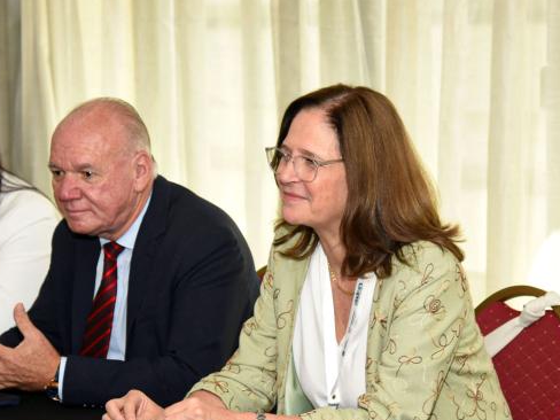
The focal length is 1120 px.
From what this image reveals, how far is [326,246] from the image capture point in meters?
2.46

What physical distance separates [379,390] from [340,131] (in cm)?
55

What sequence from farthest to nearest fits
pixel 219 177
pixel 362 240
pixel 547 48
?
pixel 219 177
pixel 547 48
pixel 362 240

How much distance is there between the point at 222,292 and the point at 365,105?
0.70 metres

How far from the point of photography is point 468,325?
2395mm

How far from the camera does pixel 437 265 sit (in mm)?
2322

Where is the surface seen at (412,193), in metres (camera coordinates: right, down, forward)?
(0.28, -0.04, 2.39)

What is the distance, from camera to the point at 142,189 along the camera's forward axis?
118 inches

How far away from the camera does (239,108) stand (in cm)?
454

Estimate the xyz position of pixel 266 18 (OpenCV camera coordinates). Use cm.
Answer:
(-5, -74, 439)

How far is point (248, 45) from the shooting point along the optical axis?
4.40m

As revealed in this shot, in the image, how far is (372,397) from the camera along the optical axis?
2.22m

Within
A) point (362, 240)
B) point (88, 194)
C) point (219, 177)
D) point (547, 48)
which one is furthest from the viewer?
point (219, 177)

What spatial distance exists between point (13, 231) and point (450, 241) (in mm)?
1510

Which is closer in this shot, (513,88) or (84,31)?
(513,88)

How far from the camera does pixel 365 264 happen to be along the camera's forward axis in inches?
92.2

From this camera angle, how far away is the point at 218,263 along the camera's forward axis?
2.86 meters

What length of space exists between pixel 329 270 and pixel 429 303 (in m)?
0.30

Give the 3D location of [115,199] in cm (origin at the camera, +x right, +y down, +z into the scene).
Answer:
(-42, -3, 289)

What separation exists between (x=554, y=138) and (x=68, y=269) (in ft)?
5.19

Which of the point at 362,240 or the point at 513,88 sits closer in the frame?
the point at 362,240

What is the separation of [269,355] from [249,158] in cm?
194

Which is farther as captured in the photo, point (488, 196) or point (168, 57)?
point (168, 57)
